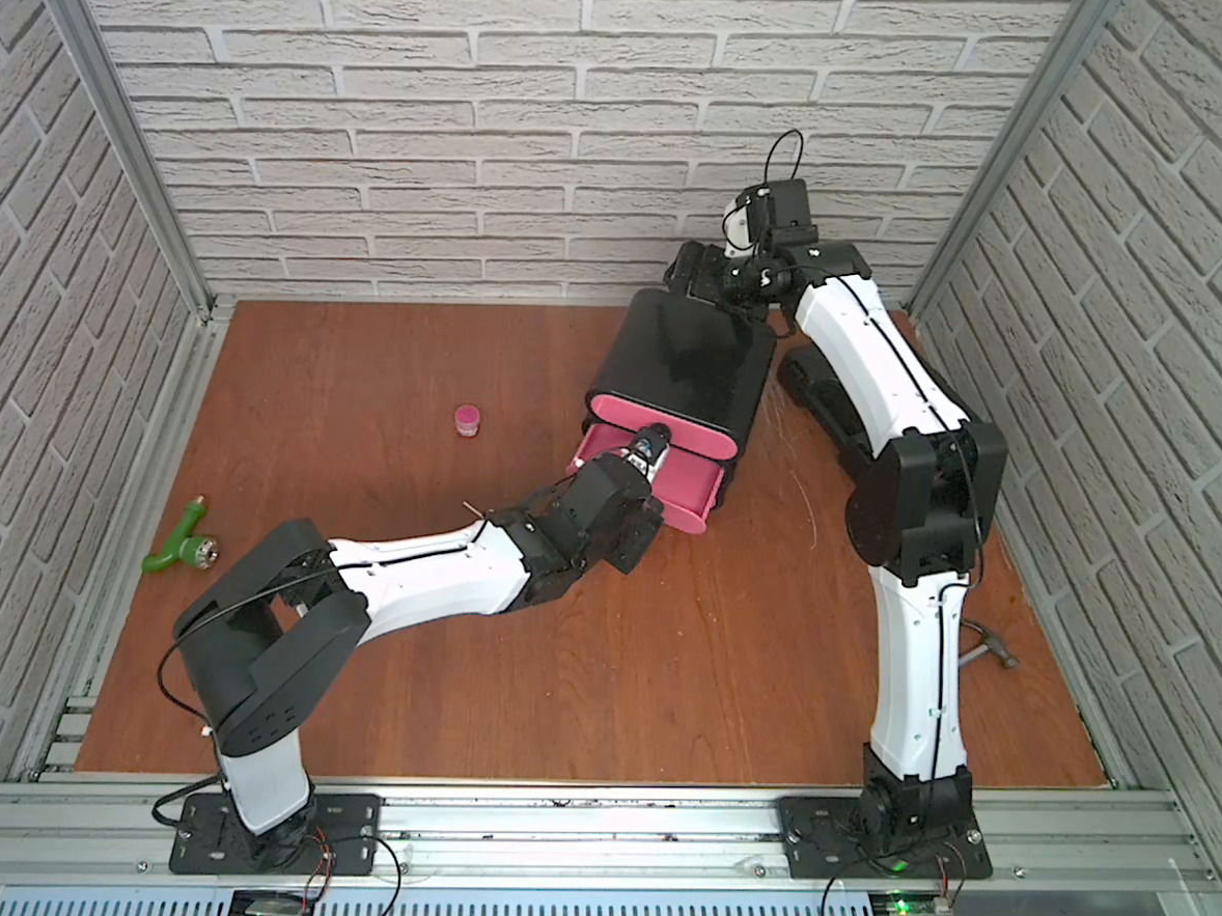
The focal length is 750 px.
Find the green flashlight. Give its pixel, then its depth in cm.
(183, 542), 93.0 cm
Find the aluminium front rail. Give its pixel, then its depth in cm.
(446, 841), 76.7 cm
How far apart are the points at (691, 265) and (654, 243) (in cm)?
30.3
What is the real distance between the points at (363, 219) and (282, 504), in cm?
44.3
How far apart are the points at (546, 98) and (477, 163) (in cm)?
13.7
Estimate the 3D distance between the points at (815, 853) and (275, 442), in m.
0.808
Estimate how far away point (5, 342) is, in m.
0.792
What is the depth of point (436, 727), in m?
0.825
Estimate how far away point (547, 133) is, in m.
1.032
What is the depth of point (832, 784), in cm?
79.3
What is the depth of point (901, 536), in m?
0.601
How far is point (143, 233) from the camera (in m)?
1.094
